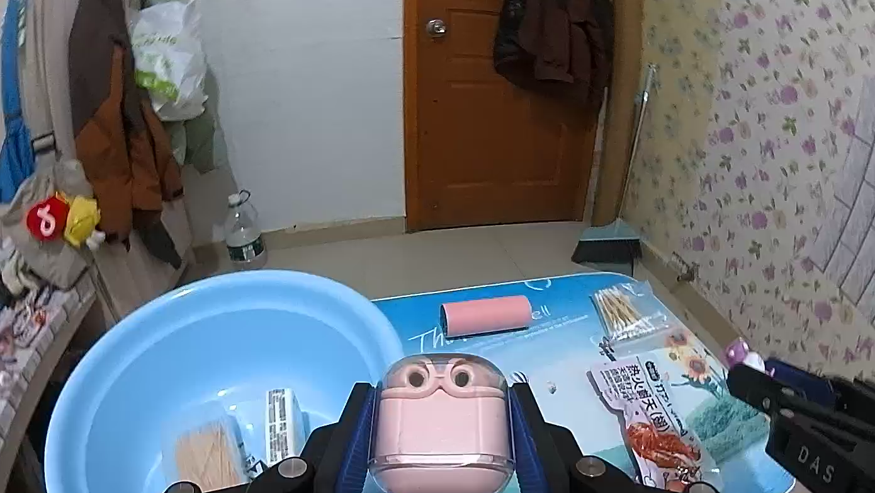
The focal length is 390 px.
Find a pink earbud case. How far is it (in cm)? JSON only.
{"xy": [440, 437], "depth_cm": 9.6}
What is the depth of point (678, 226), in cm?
132.0
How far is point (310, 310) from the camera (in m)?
0.284
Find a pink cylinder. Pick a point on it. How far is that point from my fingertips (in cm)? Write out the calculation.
Where the fingertips would meet: pixel (440, 394), depth ≈ 13.1 cm
Pink cylinder: pixel (472, 317), depth ≈ 36.5 cm
Ahead = object depth - fingertip depth = 36.5 - 13.1 = 23.4 cm
Right of the fingertips ≈ 2.9 cm
Down from the fingertips ≈ -1.2 cm
Total distance = √(ahead² + right² + down²) = √(23.4² + 2.9² + (-1.2)²) = 23.6 cm
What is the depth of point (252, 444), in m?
0.260
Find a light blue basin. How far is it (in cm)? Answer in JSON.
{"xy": [206, 351], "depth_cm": 28.0}
